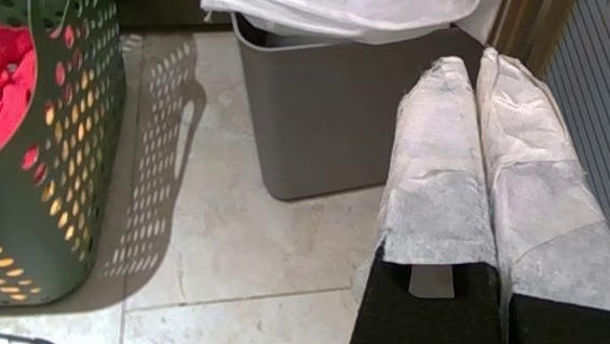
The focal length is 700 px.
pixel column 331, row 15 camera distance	558 millimetres
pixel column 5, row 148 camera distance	529 millimetres
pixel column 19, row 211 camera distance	602 millimetres
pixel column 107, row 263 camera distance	805 millimetres
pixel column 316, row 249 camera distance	809 millimetres
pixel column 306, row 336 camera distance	760 millimetres
